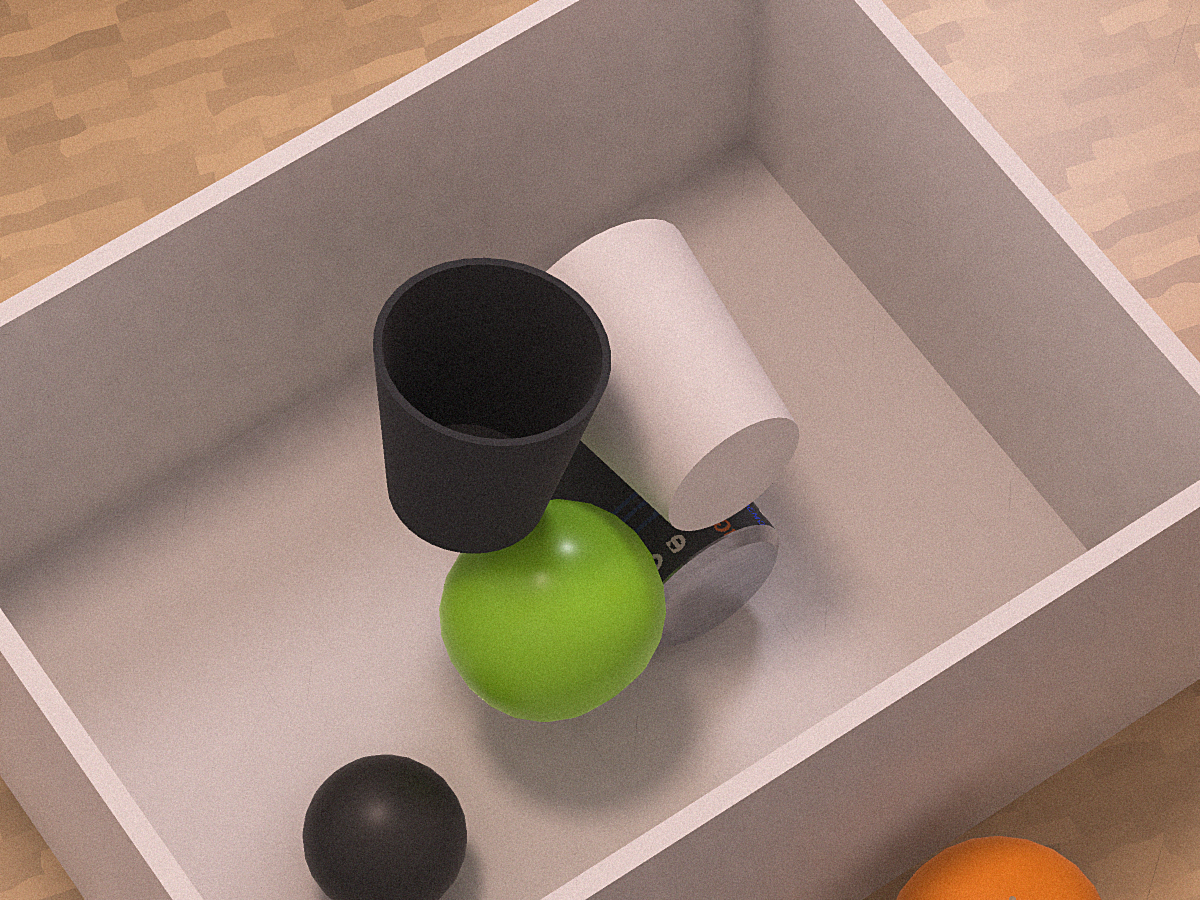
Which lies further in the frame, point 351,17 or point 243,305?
point 351,17

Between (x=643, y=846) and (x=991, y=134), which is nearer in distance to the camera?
(x=643, y=846)

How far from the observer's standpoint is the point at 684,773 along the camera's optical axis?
5.063ft

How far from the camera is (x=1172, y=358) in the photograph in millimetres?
1439

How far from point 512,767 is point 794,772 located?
0.662 ft

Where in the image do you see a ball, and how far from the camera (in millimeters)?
(384, 831), 1468 millimeters

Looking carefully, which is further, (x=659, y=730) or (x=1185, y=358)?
(x=659, y=730)

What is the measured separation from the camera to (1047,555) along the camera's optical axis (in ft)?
5.21

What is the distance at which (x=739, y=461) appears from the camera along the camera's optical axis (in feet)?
4.83

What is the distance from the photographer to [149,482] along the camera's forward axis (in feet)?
5.23

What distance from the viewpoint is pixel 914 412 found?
1619mm

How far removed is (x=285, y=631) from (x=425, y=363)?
159 mm

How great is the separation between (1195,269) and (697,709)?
0.28 metres

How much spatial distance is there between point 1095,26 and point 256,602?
0.43 metres

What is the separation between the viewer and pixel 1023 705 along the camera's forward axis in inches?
57.52

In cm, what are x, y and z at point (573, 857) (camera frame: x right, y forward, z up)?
(-1.0, 152.6, -15.0)

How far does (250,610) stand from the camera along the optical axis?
5.164 feet

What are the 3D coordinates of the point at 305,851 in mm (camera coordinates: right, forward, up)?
(-106, 1489, -144)
